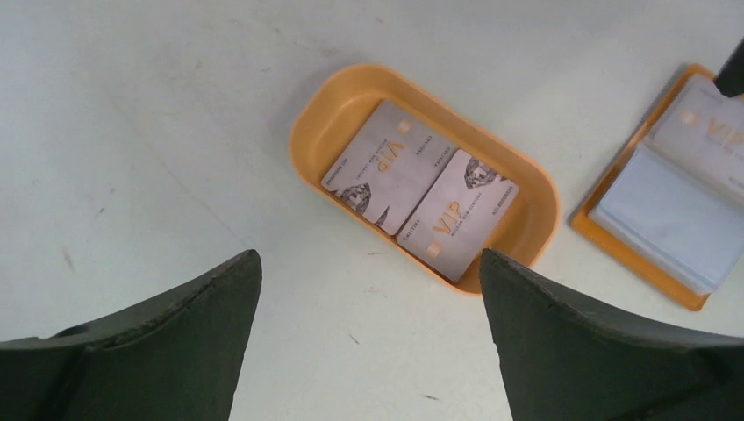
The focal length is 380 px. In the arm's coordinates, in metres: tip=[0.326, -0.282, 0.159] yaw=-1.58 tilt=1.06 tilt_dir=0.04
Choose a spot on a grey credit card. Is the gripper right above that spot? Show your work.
Grey credit card: pixel (450, 225)
Where the gripper would land: (388, 268)
Gap right in the image ≈ 0.047 m
Gap up in the image ≈ 0.029 m
Image right, in the arm's axes = (cos(yaw), sin(yaw)) = (cos(-1.58), sin(-1.58)) = (-0.009, -1.000)
Image up, in the arm's axes = (-sin(yaw), cos(yaw)) = (1.000, -0.009)
Move = gap right · image right + gap up · image up = 0.047 · (-0.009, -1.000) + 0.029 · (1.000, -0.009) = (0.029, -0.047) m
Target = tip + move = (0.326, -0.282) + (0.029, -0.047) = (0.355, -0.329) m
Length of the move = √(0.029² + (-0.047)²) = 0.055 m
Lined up (within 0.02 m)? 0.055 ≥ 0.02, so no
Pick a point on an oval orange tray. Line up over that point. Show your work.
Oval orange tray: pixel (365, 83)
Where the gripper would land: (388, 268)
Gap right in the image ≈ -0.014 m
Gap up in the image ≈ 0.140 m
Image right, in the arm's axes = (cos(yaw), sin(yaw)) = (cos(-1.58), sin(-1.58)) = (-0.009, -1.000)
Image up, in the arm's axes = (-sin(yaw), cos(yaw)) = (1.000, -0.009)
Move = gap right · image right + gap up · image up = -0.014 · (-0.009, -1.000) + 0.140 · (1.000, -0.009) = (0.140, 0.013) m
Target = tip + move = (0.326, -0.282) + (0.140, 0.013) = (0.466, -0.269) m
Length of the move = √(0.140² + 0.013²) = 0.141 m
Lined up to begin with (within 0.02 m)? 0.141 ≥ 0.02, so no
